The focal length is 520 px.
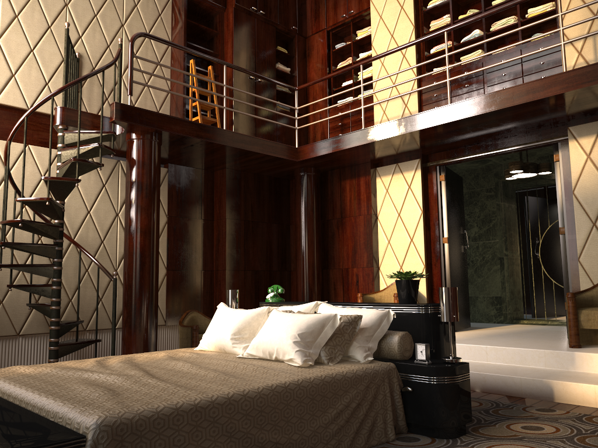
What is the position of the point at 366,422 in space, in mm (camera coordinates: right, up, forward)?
(322, -945, 2470)

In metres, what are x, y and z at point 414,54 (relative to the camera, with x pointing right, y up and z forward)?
(1.29, 1.90, 5.80)

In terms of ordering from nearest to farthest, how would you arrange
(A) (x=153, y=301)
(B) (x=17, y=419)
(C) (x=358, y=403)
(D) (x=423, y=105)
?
1. (B) (x=17, y=419)
2. (C) (x=358, y=403)
3. (A) (x=153, y=301)
4. (D) (x=423, y=105)

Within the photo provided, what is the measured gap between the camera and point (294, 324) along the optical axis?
270cm

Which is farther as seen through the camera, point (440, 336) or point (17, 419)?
point (440, 336)

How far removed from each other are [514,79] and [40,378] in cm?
472

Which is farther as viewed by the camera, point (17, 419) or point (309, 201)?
point (309, 201)

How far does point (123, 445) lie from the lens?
1.64 m

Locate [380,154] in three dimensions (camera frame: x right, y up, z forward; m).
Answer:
(0.90, 0.76, 5.69)

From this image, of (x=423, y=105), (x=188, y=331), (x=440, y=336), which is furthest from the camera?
(x=423, y=105)

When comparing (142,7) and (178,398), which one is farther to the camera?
(142,7)

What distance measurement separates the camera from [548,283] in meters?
6.43

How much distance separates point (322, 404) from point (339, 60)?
18.3 ft

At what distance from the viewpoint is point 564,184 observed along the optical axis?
470 cm

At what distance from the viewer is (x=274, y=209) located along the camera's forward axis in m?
6.70

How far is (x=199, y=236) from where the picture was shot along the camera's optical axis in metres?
6.12

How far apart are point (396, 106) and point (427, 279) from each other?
6.52 ft

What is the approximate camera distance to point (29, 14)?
197 inches

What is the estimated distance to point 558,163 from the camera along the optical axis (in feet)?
15.7

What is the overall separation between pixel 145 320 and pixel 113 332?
0.98 feet

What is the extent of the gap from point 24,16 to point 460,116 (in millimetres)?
4198

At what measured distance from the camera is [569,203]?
4.65 metres

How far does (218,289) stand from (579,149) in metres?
4.02
